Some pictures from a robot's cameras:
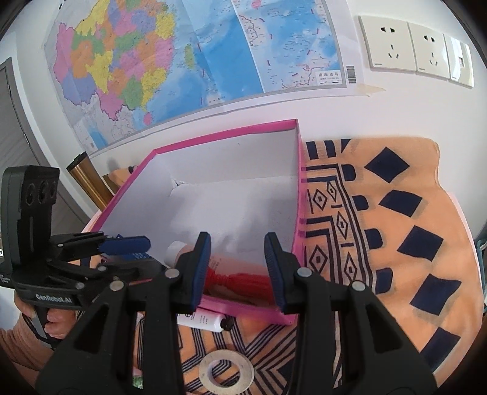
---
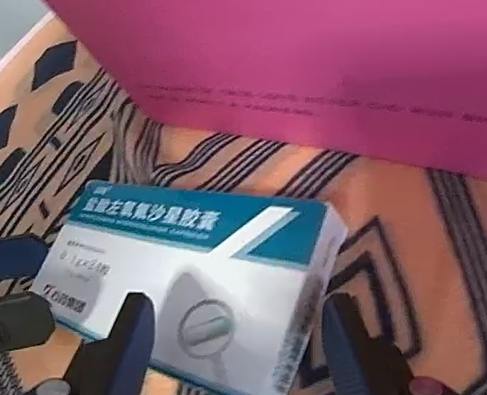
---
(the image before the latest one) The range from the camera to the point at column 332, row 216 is 9.4 inches.
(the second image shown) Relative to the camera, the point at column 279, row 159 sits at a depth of 7.0 inches.
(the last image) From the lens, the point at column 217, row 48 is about 5.8 inches away.
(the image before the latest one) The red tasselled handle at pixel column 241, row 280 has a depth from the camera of 6.9 inches.
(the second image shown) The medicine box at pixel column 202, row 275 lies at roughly 5.4 inches from the camera.
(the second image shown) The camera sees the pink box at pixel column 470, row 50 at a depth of 3.7 inches.
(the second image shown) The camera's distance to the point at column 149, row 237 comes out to 6.1 inches.
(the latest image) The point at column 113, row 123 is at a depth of 9.6 inches.
